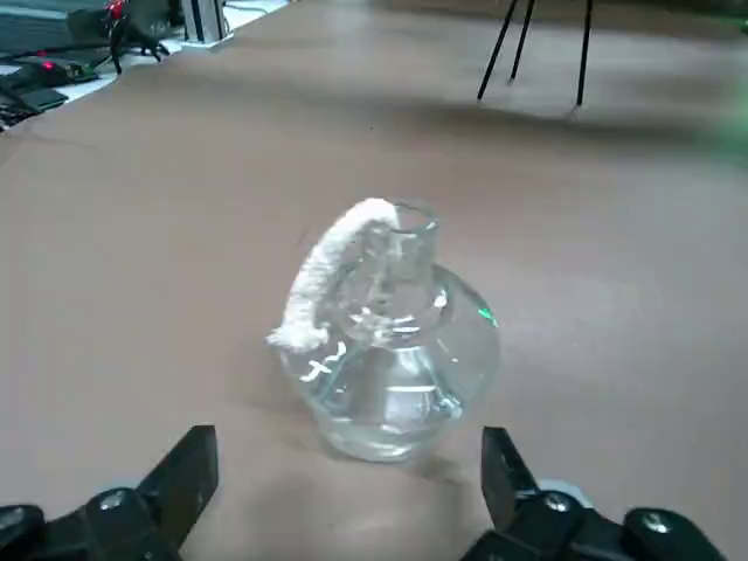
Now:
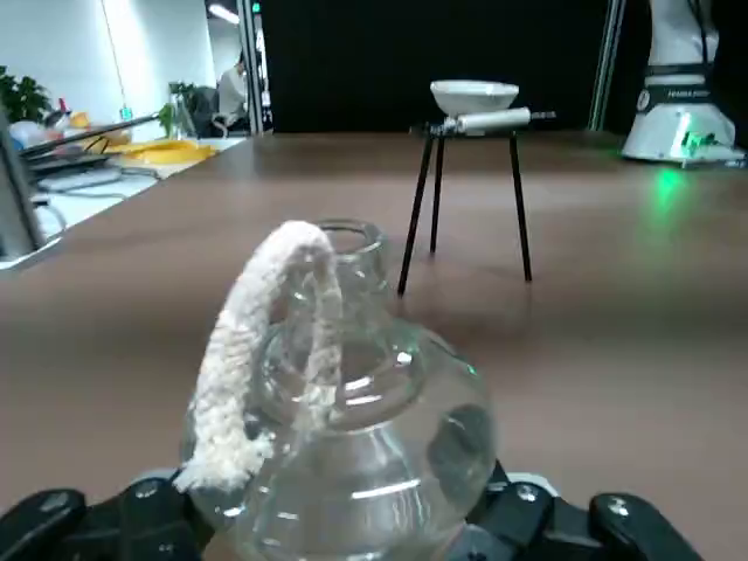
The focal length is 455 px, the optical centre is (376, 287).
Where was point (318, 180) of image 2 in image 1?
[427, 17]
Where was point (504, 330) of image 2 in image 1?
[545, 125]
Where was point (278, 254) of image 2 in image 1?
moved
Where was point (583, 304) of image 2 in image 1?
[612, 122]
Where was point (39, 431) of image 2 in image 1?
[263, 126]
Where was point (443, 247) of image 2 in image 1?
[521, 76]
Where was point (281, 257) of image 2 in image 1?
moved
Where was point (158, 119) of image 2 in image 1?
out of view
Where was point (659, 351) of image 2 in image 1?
[648, 150]
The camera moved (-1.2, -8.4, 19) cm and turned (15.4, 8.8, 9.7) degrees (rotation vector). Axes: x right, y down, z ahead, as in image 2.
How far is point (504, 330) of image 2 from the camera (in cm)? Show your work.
Same point in image 1: (545, 125)
Lens distortion: small
With the camera's turn undone = (545, 125) rotated by (-15.4, -8.8, -9.7) degrees = (445, 239)
Shift in y = 239 − 330 = -91 px
Pixels from centre = 239 − 287 = -48 px
Depth = (focal length × move down − pixels from centre × move ahead) ÷ shift = (455 × (-8.4) − (-48) × 19) ÷ (-91) = (-3822 − (-912)) ÷ (-91) = -2910 ÷ (-91) = 32.0 cm
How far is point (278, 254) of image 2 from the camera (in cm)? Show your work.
Same point in image 1: it moved, so can't triangulate
Depth ≈ 9.7 cm
